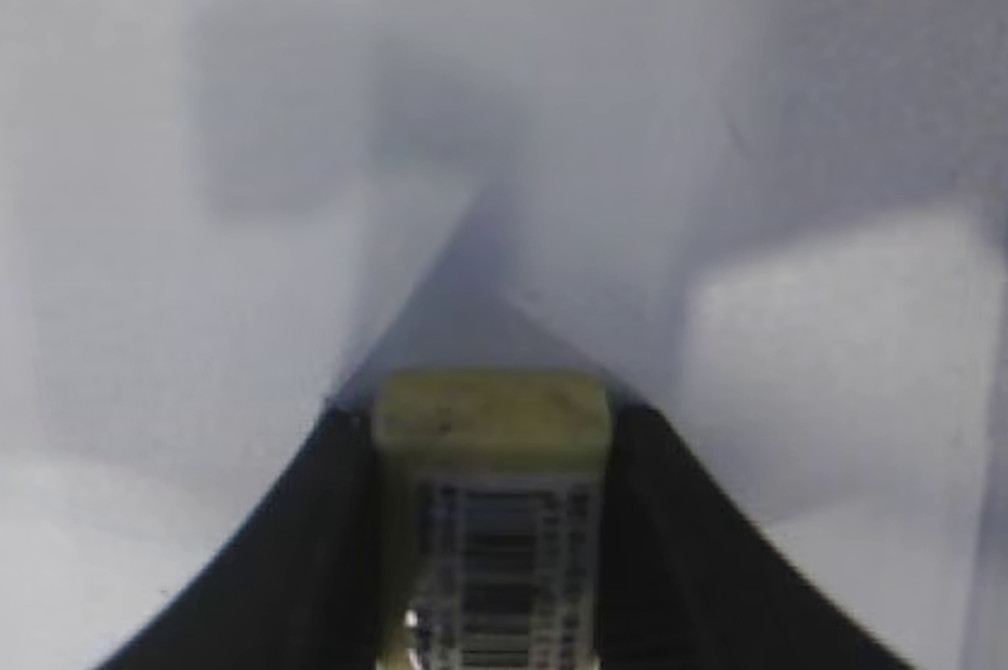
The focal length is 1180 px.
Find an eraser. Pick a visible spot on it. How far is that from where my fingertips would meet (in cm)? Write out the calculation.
Where the fingertips would meet: pixel (483, 446), depth: about 12.1 cm
Eraser: pixel (490, 538), depth: about 10.9 cm
Forward = object depth - fingertip depth = 10.9 - 12.1 = -1.2 cm
Right of the fingertips: about 0.1 cm
Down from the fingertips: about 0.6 cm
Distance = sqrt(forward^2 + right^2 + down^2) = sqrt((-1.2)^2 + 0.1^2 + 0.6^2) = 1.3 cm
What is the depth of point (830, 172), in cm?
10.7
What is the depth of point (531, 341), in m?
0.115
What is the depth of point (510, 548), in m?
0.109
